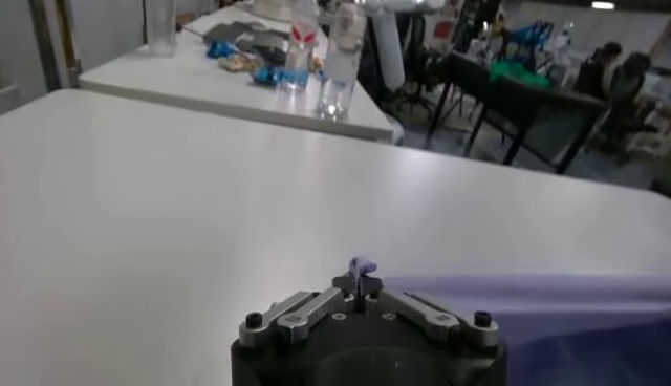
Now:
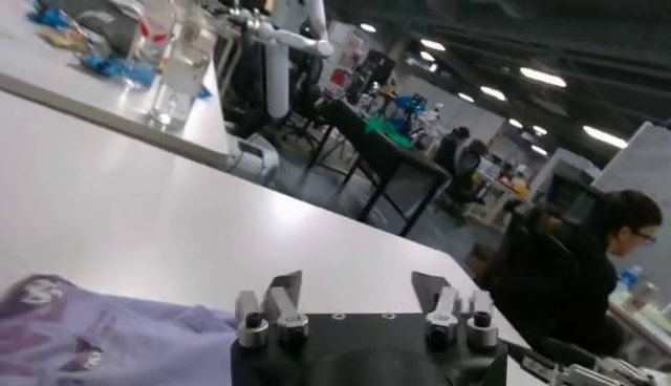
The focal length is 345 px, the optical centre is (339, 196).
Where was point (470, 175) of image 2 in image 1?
[631, 99]
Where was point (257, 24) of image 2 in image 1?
[363, 1]
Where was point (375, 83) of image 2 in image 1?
[485, 24]
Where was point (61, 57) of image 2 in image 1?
[238, 78]
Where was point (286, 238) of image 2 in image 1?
[481, 198]
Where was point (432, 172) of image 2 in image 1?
[583, 106]
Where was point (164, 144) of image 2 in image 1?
[338, 132]
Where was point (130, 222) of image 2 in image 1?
[356, 203]
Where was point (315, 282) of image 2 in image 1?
[529, 237]
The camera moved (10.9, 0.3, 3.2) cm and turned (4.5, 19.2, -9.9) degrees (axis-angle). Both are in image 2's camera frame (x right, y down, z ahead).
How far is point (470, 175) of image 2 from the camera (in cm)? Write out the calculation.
Match in image 1: (631, 99)
Lens distortion: small
With the camera's turn undone = (631, 99) rotated by (-4.5, -19.2, 9.9) degrees = (477, 175)
Shift in x = 477 - 470 = 7 px, too small to triangulate
Estimated depth ≈ 417.1 cm
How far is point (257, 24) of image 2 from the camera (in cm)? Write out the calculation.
Match in image 1: (363, 1)
Lens distortion: small
With the camera's turn undone = (363, 1) rotated by (-4.5, -19.2, 9.9) degrees = (278, 29)
Shift in x = 278 - 257 = 21 px
Pixels from centre = 278 - 339 = -61 px
Depth = (focal length * move right - pixels from centre * move ahead) / shift = (345 * 10.9 - (-61) * 3.2) / 21 = (3760.5 - (-195.2)) / 21 = 3955.7 / 21 = 188.4 cm
